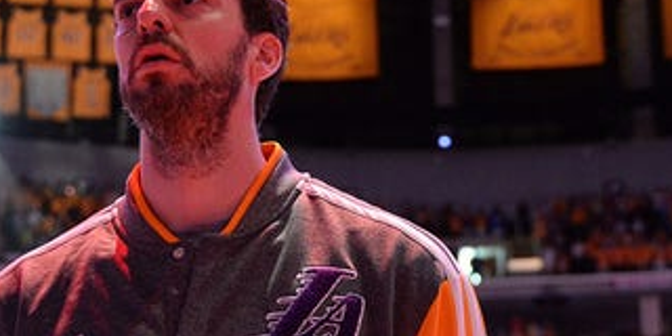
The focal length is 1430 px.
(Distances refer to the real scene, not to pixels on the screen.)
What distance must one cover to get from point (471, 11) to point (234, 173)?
102 feet

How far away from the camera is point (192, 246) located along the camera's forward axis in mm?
2681

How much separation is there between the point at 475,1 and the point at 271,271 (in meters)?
31.2

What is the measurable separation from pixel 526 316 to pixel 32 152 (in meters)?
13.0

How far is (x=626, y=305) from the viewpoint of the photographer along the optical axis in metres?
34.4

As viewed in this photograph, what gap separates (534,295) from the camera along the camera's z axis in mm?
32576

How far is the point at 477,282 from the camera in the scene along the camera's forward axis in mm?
32172

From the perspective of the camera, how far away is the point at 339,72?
109 feet

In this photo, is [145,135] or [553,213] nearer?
[145,135]

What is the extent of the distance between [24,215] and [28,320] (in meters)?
30.4

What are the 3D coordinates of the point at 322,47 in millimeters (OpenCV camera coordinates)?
(-314, -2796, 33249)

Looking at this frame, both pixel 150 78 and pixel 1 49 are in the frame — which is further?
pixel 1 49

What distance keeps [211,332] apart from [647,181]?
34.9 metres

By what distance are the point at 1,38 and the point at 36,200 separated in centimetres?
485

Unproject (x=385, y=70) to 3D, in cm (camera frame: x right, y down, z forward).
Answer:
(115, -226, 3324)

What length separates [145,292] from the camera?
2684 millimetres

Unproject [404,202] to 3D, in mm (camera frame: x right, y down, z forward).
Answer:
(1720, 873, 35994)

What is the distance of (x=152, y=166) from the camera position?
2.81 m

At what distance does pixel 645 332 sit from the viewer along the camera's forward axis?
32164 mm

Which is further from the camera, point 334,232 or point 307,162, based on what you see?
point 307,162

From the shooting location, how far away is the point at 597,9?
108 feet
